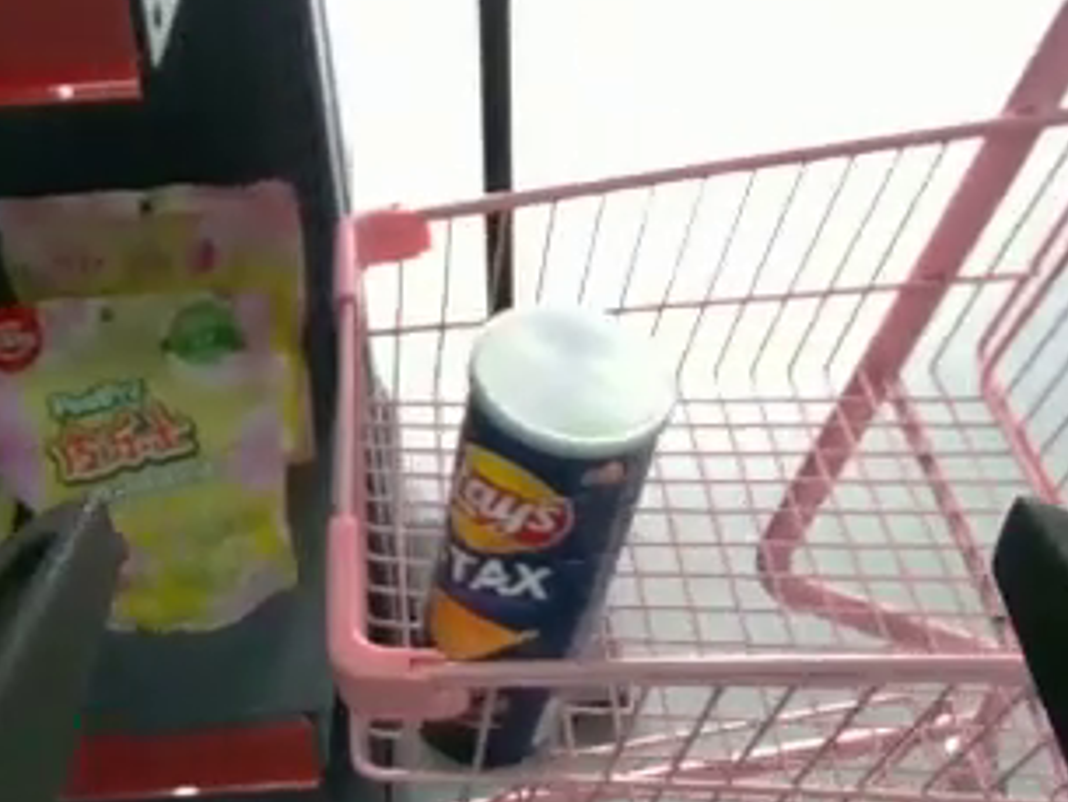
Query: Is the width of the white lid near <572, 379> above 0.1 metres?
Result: no
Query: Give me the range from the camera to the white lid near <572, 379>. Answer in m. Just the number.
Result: 0.372
